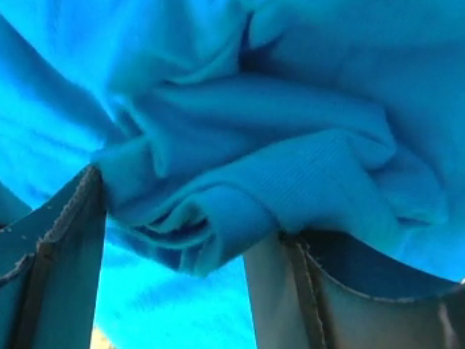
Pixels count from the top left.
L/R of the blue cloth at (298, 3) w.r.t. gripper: right
